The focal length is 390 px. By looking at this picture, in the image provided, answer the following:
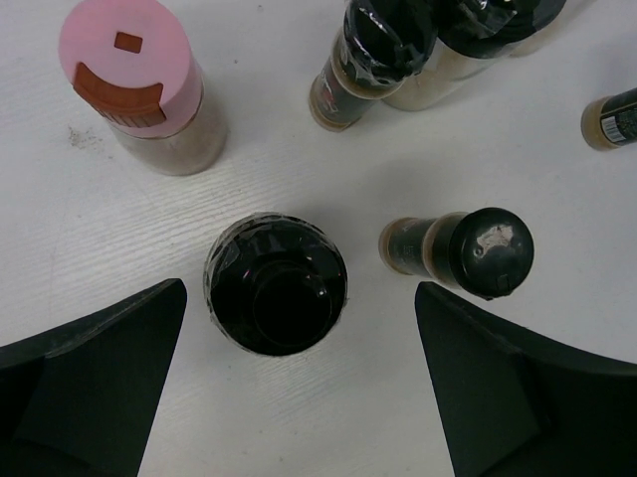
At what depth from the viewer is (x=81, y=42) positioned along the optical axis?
137mm

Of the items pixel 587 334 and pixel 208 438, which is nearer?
pixel 208 438

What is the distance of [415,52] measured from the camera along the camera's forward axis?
0.527ft

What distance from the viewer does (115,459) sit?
0.102 metres

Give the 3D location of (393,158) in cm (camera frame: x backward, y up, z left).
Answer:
(-26.7, 6.0, -5.4)

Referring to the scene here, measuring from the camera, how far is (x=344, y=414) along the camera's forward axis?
0.268m

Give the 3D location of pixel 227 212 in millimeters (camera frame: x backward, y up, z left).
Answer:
(-251, 21, 56)

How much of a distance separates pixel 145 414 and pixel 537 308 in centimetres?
27.9

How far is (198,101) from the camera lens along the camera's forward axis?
17.0 cm

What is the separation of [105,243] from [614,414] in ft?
0.833

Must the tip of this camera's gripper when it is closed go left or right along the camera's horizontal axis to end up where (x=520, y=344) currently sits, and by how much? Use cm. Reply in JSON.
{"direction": "right", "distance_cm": 5.0}

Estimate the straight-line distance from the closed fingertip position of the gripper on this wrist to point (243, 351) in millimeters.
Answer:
125

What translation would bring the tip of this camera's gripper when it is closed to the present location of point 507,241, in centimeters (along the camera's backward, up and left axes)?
(-1.9, 1.8, -8.9)

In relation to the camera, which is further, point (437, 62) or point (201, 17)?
point (201, 17)

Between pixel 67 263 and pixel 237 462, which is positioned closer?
pixel 67 263

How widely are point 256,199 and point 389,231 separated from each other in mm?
90

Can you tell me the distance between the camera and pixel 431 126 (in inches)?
10.68

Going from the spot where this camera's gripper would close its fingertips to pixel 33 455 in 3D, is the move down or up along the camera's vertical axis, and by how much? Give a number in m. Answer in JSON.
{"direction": "down", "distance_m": 0.024}

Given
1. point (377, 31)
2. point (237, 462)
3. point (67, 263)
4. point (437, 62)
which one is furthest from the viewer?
point (237, 462)

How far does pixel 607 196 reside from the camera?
297 millimetres

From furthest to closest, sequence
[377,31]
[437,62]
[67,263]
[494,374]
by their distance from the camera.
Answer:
[67,263] → [437,62] → [377,31] → [494,374]

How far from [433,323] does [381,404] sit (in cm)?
16.7

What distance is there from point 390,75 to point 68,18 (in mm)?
123

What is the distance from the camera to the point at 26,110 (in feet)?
0.752

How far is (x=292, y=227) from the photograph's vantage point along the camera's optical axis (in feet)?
0.491

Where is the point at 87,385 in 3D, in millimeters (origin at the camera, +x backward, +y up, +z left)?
(-89, -32, 53)

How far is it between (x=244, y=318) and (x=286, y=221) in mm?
44
